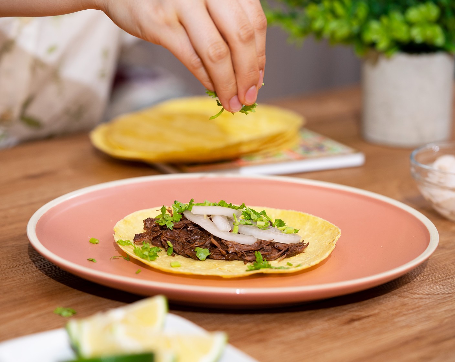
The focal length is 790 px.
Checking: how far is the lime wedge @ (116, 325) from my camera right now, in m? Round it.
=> 0.39 m
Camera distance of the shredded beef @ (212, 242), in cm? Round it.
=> 51 cm
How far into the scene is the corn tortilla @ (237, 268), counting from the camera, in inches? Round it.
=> 19 in
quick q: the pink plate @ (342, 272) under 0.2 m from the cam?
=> no
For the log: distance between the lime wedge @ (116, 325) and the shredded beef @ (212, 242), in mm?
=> 139 mm
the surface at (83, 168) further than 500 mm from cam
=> yes
